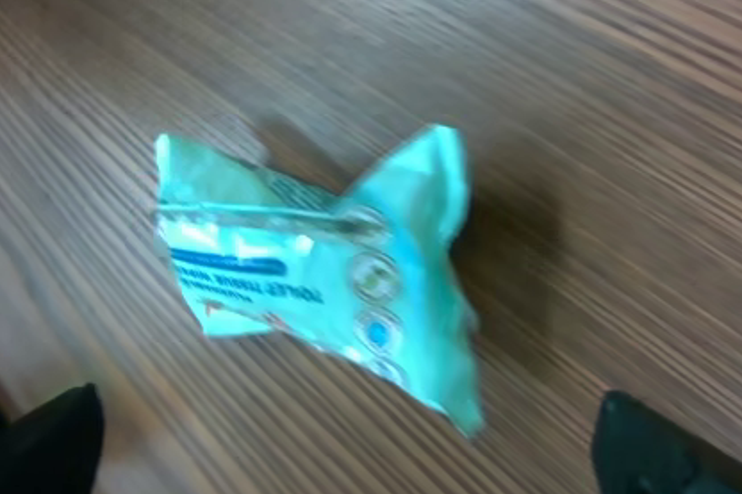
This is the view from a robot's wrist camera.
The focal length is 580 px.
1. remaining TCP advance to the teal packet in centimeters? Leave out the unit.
6.6
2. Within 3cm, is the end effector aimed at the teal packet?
Yes
